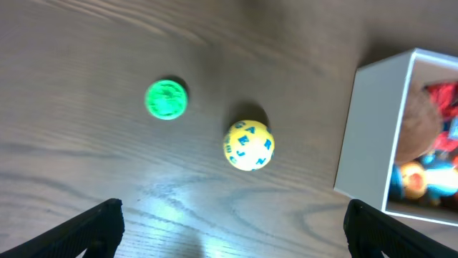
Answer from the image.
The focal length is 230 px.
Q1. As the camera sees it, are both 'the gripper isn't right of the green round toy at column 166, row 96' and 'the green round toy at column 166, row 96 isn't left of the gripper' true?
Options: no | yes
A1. no

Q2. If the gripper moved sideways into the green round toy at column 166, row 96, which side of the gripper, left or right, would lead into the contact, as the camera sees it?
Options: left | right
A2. left

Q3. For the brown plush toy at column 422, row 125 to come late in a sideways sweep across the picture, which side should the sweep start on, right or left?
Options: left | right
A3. left

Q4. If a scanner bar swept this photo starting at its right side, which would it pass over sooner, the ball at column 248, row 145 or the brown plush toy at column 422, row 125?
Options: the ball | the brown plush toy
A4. the brown plush toy

